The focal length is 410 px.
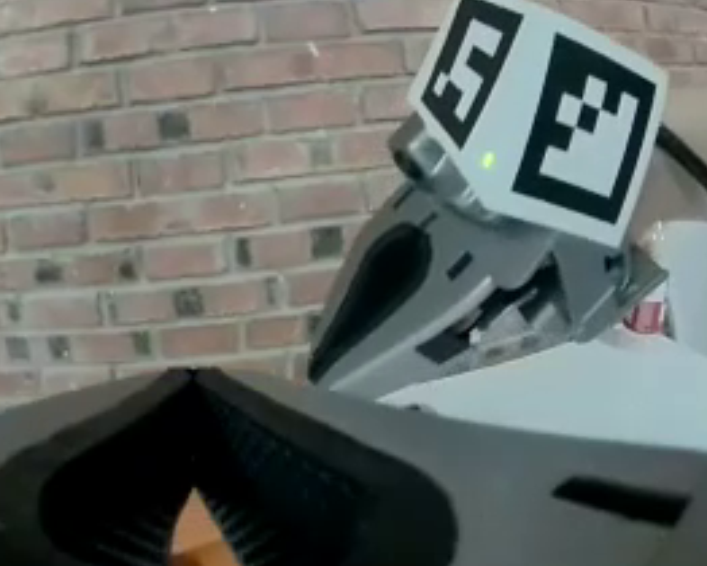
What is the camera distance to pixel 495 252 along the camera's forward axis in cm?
17.2

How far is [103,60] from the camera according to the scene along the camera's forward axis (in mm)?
376

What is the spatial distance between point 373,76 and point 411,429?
1.693ft

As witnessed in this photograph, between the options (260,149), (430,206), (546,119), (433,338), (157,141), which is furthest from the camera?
(260,149)

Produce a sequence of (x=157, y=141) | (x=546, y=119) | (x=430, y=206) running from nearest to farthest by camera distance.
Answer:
(x=546, y=119)
(x=430, y=206)
(x=157, y=141)

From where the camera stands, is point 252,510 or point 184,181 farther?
point 184,181

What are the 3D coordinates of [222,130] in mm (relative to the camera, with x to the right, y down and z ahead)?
(-153, -187, 462)

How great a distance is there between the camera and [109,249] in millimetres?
462

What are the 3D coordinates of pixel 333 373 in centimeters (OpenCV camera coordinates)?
(-0.9, 4.3, 20.7)

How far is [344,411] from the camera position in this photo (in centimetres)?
9.5

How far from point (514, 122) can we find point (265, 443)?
0.117 meters

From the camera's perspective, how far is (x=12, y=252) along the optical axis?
0.415 m

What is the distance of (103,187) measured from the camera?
0.432m

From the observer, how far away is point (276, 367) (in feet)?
1.975

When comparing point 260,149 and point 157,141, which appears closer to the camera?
point 157,141

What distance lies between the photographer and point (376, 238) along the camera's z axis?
0.233 meters

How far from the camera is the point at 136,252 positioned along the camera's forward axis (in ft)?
1.562

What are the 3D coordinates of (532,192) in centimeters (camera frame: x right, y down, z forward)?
(5.8, -2.6, 13.5)

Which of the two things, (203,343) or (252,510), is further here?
(203,343)

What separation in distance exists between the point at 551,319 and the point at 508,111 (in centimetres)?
10.9

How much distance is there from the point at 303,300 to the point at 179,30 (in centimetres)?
39.8

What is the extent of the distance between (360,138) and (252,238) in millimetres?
194

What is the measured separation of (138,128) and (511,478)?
500mm
